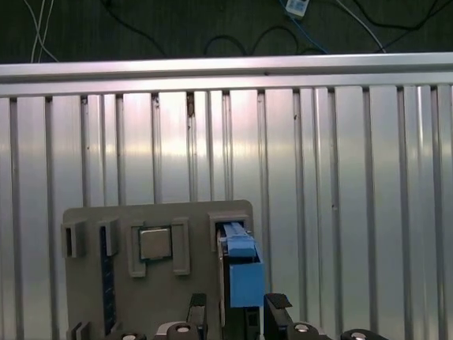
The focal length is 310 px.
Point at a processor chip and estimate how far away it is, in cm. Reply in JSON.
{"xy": [155, 243], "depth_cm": 33.1}
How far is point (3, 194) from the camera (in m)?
0.347
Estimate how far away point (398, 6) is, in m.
1.207
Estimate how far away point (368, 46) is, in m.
1.202
